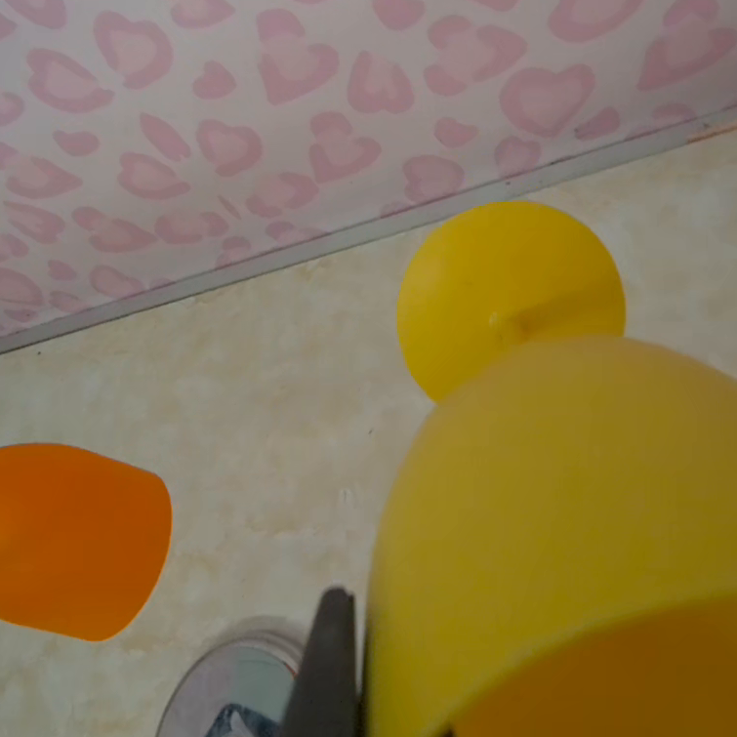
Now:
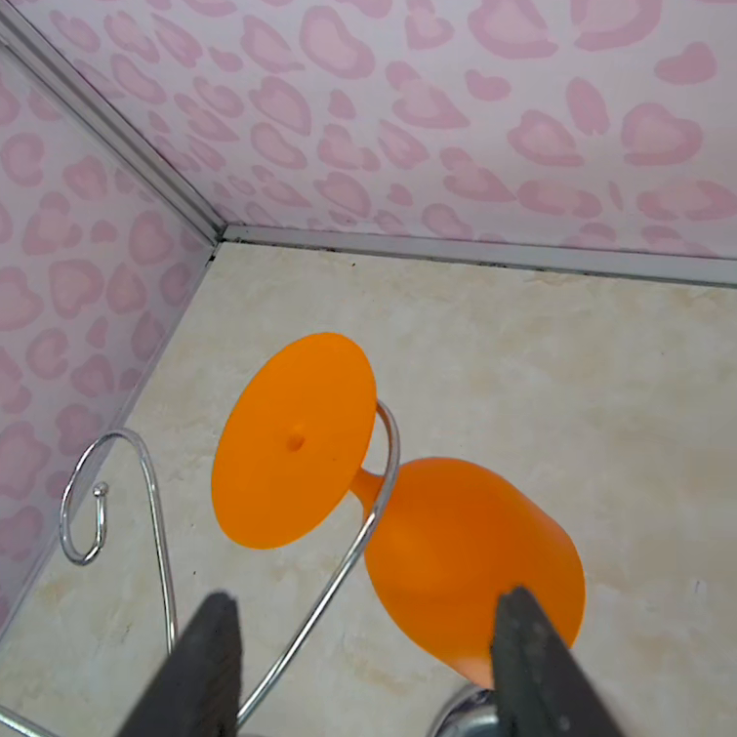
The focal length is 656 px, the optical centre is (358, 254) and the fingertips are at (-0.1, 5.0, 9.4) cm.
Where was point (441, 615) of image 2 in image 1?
[1, 577]
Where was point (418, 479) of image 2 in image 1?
out of view
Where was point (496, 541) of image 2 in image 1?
[47, 496]
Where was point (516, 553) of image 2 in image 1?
[80, 501]
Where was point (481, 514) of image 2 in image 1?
[33, 478]
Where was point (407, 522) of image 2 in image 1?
out of view
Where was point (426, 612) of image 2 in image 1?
out of view
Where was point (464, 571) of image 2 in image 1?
[9, 530]
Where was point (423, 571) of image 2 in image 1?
out of view
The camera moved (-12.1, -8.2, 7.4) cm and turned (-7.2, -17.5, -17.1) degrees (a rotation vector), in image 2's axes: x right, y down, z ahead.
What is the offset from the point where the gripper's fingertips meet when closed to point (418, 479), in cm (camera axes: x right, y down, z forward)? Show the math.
Match in image 1: out of view, so can't triangulate
Depth ≈ 27.4 cm
Right of the camera ≈ 2.5 cm
Down from the camera ≈ 8.8 cm
Offset = (right, down, depth) − fingertips = (2.5, 8.8, 27.4) − (-0.1, 5.0, 9.4) = (2.6, 3.8, 18.0) cm
Would closing now pinch that exact spot? no
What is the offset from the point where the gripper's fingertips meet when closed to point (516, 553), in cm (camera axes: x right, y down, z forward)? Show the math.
Match in image 1: (80, 501)
Lens distortion: small
Corrected for the turn = (80, 501) rotated by (7.2, 17.5, 17.1) degrees = (257, 341)
Disparity in x = 257 − 516 = -259 px
Pixels from centre = 257 − 358 = -101 px
Depth = (focal length × move right − pixels from centre × move ahead) / disparity = (656 × (-12.1) − (-101) × 7.4) / (-259) = (-7937.6 − (-747.4)) / (-259) = -7190.2 / (-259) = 27.8 cm
Right of the camera ≈ 6.7 cm
Down from the camera ≈ 11.9 cm
Offset = (right, down, depth) − fingertips = (6.7, 11.9, 27.8) − (-0.1, 5.0, 9.4) = (6.8, 6.9, 18.4) cm
Would closing now pinch that exact spot? no
